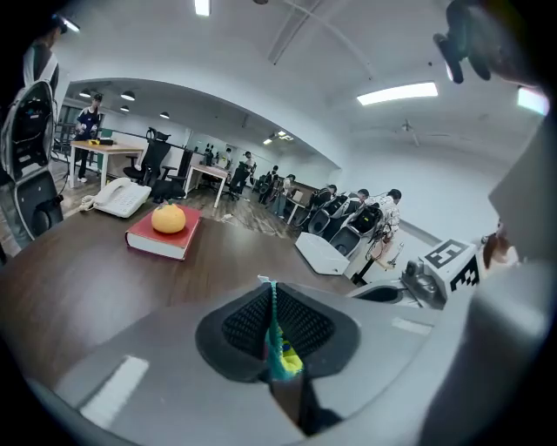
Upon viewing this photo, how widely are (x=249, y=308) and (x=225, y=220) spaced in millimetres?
2561

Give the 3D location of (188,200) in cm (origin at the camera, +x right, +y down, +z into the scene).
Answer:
(-186.7, -41.4, 253.6)

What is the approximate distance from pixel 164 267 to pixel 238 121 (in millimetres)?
5866

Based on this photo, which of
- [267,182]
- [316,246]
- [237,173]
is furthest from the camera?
[267,182]

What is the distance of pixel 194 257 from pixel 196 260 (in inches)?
0.63

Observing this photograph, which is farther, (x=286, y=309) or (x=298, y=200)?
(x=298, y=200)

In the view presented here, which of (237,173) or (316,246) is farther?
(237,173)

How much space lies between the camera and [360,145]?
9.554 feet

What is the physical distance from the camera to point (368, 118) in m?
2.21

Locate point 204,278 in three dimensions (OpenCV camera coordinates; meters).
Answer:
(-0.181, 0.152, 0.298)

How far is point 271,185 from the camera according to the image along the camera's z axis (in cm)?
492.3

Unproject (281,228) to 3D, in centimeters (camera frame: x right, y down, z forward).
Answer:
(19.8, 23.9, 347.7)

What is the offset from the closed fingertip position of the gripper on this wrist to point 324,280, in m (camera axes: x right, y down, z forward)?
(0.211, 0.212, 0.412)

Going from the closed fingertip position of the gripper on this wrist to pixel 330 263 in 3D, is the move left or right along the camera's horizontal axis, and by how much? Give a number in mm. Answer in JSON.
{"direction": "right", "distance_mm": 253}

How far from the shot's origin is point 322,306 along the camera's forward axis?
62 millimetres

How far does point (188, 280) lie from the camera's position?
0.27 m

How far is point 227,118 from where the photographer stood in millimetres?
4180

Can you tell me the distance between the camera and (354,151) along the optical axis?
3.06 m

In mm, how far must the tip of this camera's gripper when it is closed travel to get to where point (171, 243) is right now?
329

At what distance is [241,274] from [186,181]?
110.04 inches

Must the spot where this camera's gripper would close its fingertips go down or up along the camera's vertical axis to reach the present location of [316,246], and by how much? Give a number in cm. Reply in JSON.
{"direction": "down", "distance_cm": 8.3}

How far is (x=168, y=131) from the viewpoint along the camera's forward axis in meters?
3.44

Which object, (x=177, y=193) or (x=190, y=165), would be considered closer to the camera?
(x=177, y=193)

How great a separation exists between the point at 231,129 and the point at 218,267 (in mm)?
5703

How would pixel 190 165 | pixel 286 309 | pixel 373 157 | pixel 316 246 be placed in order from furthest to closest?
pixel 373 157 > pixel 190 165 > pixel 316 246 > pixel 286 309

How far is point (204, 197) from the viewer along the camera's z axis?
3171 mm

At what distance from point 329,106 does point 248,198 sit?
403.1 cm
